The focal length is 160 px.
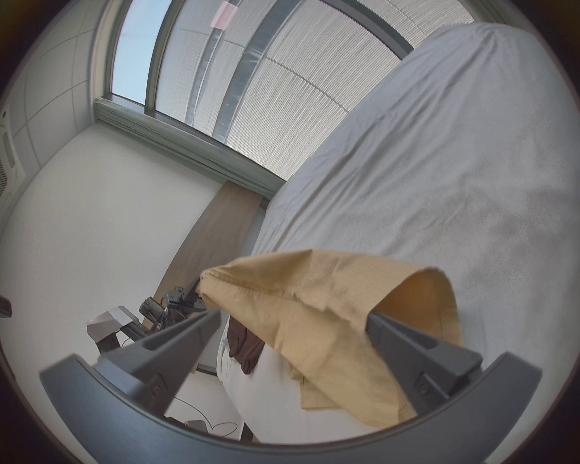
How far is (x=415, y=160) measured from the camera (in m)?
0.243

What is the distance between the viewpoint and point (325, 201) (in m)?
0.509

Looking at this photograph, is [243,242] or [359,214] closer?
[359,214]

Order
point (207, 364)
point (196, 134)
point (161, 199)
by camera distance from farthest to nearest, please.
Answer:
point (196, 134)
point (161, 199)
point (207, 364)

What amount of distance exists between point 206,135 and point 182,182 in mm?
496

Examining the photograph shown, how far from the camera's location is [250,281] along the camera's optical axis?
0.270 m

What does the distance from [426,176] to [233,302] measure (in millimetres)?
396

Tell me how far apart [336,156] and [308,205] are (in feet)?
0.817

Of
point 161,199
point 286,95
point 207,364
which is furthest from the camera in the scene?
point 161,199

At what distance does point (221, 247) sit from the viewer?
1.102 meters

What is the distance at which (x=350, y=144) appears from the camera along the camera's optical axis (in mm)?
541

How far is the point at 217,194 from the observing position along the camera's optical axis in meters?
1.290

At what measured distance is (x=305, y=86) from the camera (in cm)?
83.1

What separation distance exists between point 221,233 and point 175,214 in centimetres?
42.9

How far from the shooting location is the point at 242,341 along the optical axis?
18.64 inches

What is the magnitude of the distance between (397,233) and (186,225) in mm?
1314

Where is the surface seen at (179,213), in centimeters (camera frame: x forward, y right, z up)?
(110.6, -89.0, 15.1)

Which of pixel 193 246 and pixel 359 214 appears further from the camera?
pixel 193 246

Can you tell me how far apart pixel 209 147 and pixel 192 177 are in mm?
362

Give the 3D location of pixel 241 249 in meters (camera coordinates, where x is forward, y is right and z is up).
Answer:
(1.198, -0.376, -0.135)

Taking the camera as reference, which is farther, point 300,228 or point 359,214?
point 300,228

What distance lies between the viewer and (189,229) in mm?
1095

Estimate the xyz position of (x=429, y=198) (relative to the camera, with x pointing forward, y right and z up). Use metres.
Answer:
(0.192, 0.219, 0.052)
